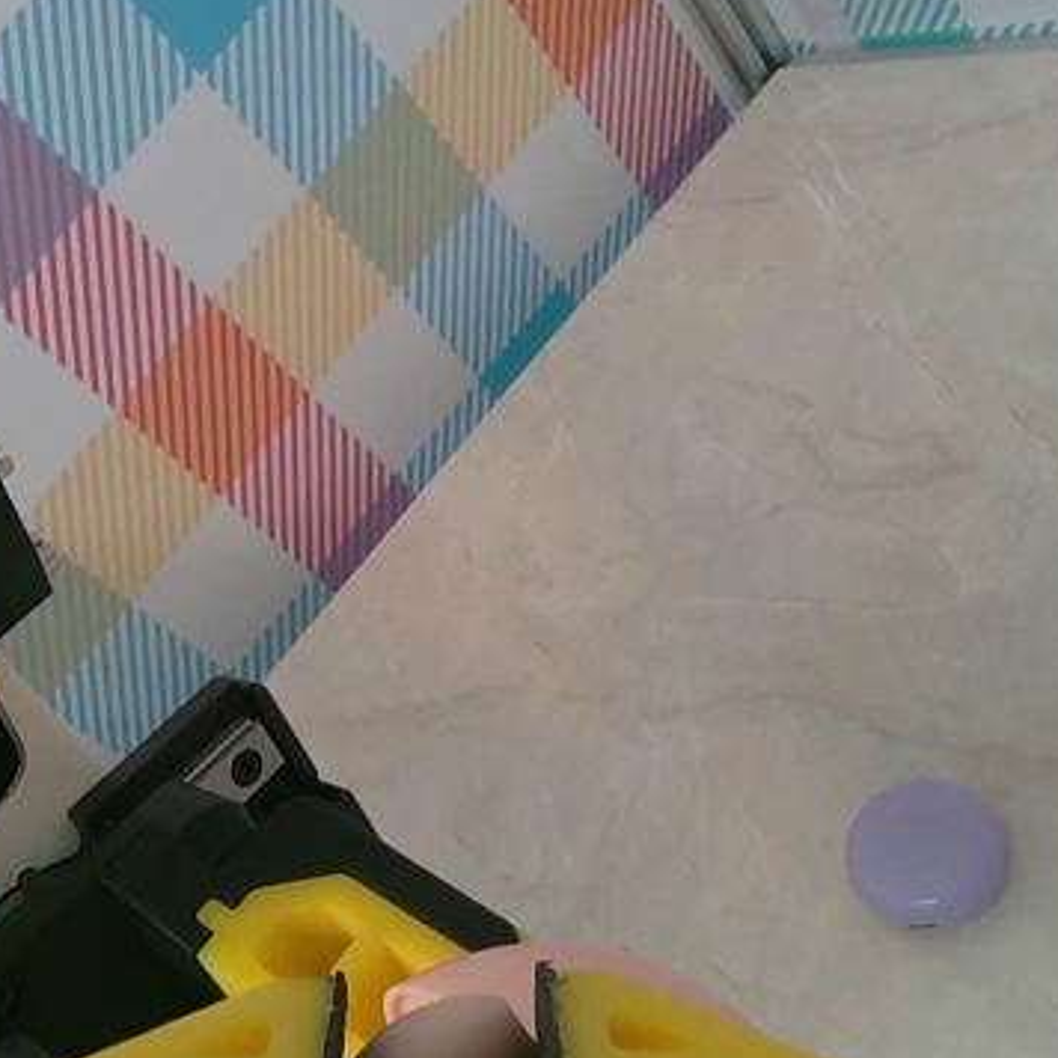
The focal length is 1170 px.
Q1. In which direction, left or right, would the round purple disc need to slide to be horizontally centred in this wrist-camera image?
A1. left

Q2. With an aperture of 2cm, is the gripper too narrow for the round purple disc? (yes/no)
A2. yes

